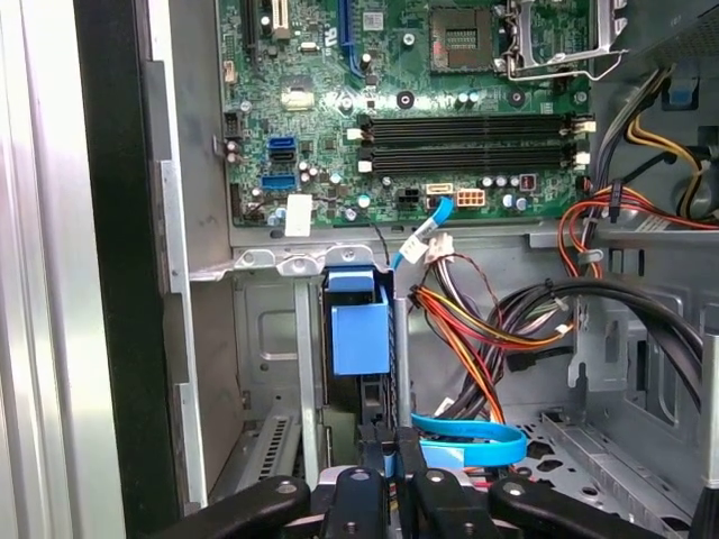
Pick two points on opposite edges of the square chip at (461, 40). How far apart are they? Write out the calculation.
Real span ≈ 4.0 cm
Opposite edges: (432, 41), (493, 39)
Span in the image = √((493 − 432)² + (41 − 39)²) = 61 px
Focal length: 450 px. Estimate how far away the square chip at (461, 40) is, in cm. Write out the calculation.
Depth = focal length × real span ÷ span in the image = 450 × 4.0 ÷ 61 = 29.5 cm
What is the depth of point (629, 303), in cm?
24.0
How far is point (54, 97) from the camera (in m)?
0.303
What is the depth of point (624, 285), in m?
0.243
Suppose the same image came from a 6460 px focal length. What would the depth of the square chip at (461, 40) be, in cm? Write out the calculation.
Depth = focal length × real span ÷ span in the image = 6460 × 4.0 ÷ 61 = 423.6 cm
